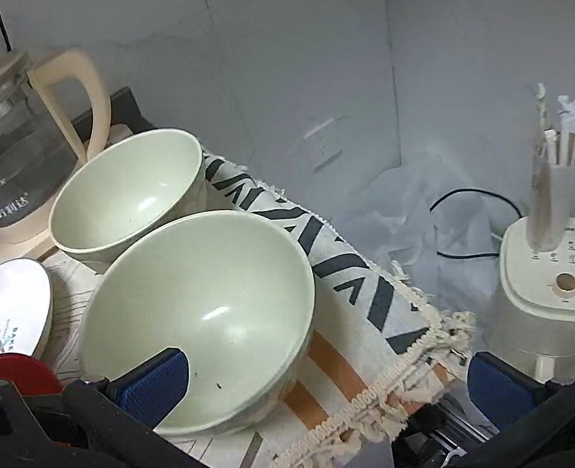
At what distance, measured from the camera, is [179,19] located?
0.589m

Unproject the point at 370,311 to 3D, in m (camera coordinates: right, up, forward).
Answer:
(0.057, -0.053, 0.295)

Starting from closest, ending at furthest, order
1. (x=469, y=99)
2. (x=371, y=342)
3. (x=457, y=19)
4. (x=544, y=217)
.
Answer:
1. (x=371, y=342)
2. (x=544, y=217)
3. (x=457, y=19)
4. (x=469, y=99)

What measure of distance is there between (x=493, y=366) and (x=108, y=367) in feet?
0.734

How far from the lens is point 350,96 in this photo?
890 millimetres

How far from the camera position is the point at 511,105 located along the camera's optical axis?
72.0cm

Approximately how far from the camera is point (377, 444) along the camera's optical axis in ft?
0.880

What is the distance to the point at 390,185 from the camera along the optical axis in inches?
39.62

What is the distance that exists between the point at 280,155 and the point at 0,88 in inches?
22.75

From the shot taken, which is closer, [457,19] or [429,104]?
[457,19]

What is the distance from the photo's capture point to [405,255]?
902 millimetres

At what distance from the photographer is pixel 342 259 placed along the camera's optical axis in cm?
32.8

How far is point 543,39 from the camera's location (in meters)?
0.577

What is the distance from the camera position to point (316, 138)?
0.889m

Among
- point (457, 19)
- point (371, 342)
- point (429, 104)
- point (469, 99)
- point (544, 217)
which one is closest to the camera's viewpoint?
point (371, 342)

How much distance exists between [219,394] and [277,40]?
624 millimetres

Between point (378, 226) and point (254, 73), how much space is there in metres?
0.427

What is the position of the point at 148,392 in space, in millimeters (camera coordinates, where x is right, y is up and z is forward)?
(-38, -42, 108)

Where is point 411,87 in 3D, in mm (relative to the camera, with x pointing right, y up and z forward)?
(272, 331, 916)

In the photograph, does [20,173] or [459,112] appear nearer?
[20,173]

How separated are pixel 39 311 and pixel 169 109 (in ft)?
1.305

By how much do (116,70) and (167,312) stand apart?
0.427m

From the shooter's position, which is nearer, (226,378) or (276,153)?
(226,378)
